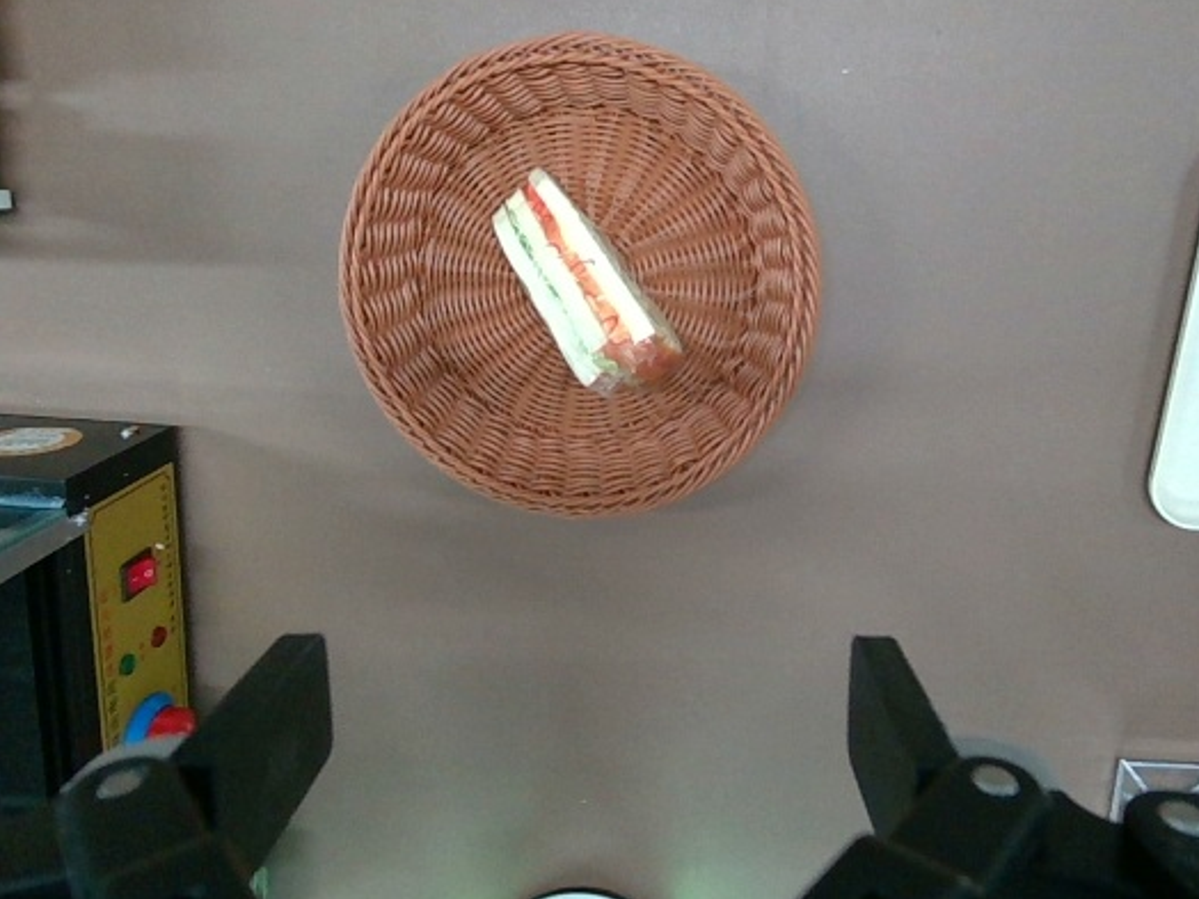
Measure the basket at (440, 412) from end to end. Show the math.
True size ~ 29.1 cm
Edges: (409, 105), (752, 448)
Apparent size = sqrt((752 - 409)**2 + (448 - 105)**2) = 485 px
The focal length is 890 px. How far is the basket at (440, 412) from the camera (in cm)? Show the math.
Distance = focal length * true size / apparent size = 890 * 29.1 / 485 = 53.4 cm
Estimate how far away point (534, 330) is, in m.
0.590
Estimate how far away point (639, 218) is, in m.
0.570
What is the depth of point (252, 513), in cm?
63.4
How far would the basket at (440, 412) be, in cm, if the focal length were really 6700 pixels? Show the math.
Distance = focal length * true size / apparent size = 6700 * 29.1 / 485 = 402.0 cm
